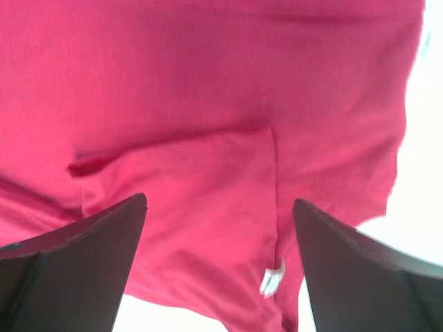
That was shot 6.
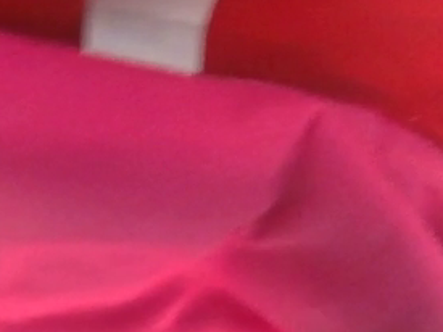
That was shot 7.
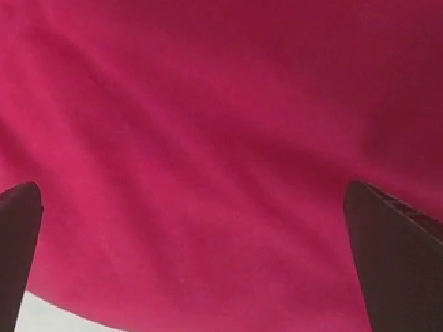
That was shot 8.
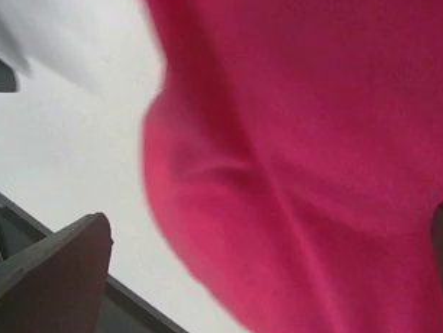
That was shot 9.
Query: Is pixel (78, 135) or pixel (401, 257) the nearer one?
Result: pixel (401, 257)
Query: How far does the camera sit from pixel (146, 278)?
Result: 396 mm
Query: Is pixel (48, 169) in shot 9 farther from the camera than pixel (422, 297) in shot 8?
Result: yes
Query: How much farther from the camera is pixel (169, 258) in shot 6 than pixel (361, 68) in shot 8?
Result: 86 mm
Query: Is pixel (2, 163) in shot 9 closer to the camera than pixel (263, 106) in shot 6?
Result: no
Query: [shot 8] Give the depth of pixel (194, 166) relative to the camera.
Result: 185 mm
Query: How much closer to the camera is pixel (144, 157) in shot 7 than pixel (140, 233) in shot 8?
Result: 87 mm
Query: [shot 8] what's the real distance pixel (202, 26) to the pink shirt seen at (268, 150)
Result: 47 mm
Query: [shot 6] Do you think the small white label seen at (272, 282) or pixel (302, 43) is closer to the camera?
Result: pixel (302, 43)
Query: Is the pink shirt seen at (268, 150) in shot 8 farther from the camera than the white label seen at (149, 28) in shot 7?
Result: yes
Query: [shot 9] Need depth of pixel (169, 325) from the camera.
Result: 418 mm
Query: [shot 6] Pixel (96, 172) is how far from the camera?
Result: 196 mm
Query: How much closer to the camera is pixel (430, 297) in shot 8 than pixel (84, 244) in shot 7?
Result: 24 mm
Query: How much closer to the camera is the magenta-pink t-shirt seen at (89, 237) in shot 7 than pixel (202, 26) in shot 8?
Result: 29 mm
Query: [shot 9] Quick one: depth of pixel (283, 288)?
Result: 175 mm
